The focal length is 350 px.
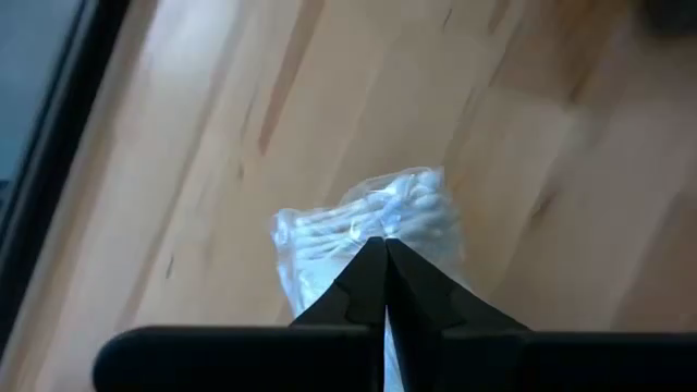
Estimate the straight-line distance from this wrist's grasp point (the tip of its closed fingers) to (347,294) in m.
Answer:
0.042

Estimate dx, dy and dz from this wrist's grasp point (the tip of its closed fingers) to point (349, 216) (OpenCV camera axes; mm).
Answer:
(-11, -12, 48)

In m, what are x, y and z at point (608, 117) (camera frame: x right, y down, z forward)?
(0.107, -0.034, 0.144)

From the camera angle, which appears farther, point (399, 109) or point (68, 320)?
point (68, 320)

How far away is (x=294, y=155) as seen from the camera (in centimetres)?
18.8

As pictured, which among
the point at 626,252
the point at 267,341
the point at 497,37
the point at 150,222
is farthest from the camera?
the point at 150,222

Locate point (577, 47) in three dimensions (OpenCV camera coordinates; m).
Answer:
(0.097, -0.065, 0.150)

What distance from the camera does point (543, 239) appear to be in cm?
14.9

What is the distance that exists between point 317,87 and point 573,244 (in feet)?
0.463

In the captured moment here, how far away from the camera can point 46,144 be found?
0.227 metres

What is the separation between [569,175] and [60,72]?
29.8cm

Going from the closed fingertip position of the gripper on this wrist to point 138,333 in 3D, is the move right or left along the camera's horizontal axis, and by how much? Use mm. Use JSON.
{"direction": "left", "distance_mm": 31}

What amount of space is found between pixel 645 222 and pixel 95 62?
0.318m

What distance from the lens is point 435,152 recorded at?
16.6 centimetres

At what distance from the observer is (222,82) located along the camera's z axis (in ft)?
0.677

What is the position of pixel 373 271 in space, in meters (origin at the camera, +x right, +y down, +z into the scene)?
(0.005, 0.016, 0.080)

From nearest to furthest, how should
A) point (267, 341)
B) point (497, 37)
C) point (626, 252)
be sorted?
point (267, 341) < point (626, 252) < point (497, 37)

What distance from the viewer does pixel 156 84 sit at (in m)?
0.222

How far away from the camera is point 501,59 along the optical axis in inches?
6.26

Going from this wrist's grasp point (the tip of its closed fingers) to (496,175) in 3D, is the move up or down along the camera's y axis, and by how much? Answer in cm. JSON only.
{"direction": "up", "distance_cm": 2.9}

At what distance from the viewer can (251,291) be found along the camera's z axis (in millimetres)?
191

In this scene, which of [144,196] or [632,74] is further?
[144,196]

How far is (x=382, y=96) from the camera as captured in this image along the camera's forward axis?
0.575 feet

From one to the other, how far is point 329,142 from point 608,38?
0.130 metres

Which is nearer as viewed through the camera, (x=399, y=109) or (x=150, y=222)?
(x=399, y=109)

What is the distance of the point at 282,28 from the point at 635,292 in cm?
20.8

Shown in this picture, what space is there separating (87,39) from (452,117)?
0.770 feet
